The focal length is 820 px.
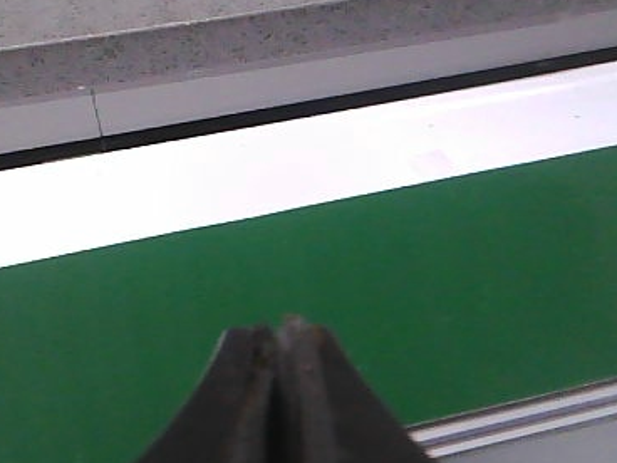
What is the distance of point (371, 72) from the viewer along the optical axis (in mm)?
639

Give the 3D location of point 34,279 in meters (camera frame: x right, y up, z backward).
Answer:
(-0.136, -0.024, -0.405)

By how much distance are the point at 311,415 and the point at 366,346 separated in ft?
0.940

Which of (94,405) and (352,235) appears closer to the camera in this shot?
(94,405)

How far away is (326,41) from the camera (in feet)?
1.967

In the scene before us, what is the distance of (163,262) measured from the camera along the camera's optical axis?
0.412 meters

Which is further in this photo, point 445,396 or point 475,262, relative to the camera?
point 475,262

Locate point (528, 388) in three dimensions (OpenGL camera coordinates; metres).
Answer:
(0.089, -0.063, -0.341)

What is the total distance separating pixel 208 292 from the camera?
39.4cm

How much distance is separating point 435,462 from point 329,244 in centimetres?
34.5

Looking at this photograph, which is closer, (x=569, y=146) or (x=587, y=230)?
(x=587, y=230)

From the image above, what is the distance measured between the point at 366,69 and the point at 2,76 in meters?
0.268

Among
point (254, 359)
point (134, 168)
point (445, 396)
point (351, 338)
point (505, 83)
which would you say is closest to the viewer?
point (254, 359)

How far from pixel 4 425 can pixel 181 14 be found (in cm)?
33.0

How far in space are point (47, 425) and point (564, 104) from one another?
0.465m

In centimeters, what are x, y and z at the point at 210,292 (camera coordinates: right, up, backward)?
(-4.7, -2.9, -39.4)

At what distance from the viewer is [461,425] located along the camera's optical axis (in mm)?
334

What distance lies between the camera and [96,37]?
55.0cm

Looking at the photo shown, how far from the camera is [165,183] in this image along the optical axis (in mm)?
579

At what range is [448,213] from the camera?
431 millimetres

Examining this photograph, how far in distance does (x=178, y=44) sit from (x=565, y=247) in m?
0.305

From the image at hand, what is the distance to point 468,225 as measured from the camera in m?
0.423

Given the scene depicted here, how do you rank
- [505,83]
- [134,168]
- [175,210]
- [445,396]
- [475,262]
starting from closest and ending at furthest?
[445,396]
[475,262]
[175,210]
[134,168]
[505,83]
